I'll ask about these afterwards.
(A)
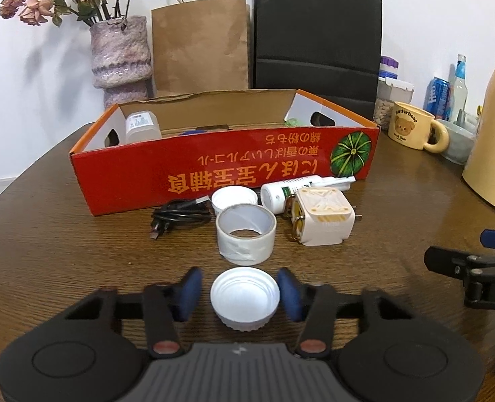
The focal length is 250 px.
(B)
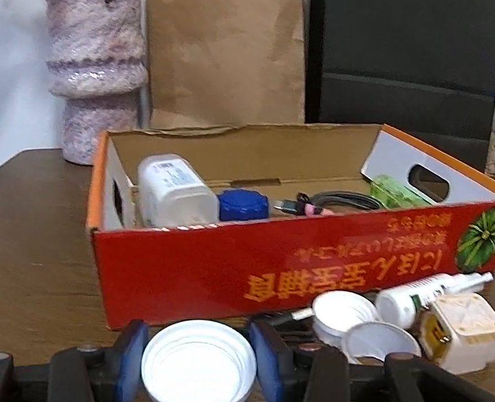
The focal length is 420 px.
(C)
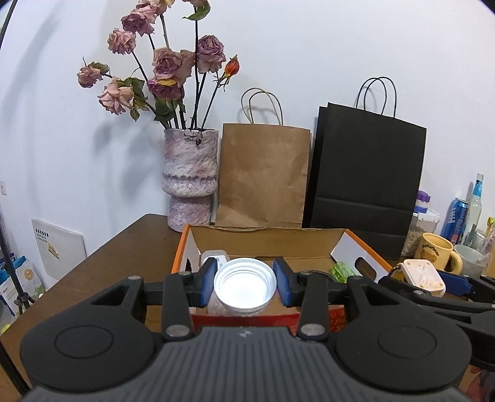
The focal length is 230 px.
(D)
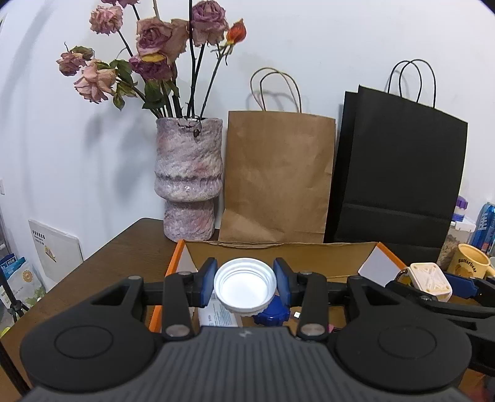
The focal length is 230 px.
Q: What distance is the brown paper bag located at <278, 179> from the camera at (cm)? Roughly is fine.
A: 42
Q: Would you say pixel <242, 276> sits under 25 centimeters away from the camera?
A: Yes
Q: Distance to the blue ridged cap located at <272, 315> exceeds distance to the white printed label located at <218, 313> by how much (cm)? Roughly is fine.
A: 6
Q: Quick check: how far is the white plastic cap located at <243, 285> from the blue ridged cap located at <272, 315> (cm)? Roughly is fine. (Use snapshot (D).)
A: 16
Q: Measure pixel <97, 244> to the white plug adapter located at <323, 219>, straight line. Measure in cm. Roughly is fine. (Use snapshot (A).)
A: 19
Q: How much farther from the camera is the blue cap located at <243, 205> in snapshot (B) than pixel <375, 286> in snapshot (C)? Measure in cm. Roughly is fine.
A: 30
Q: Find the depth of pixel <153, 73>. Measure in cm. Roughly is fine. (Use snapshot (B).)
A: 55
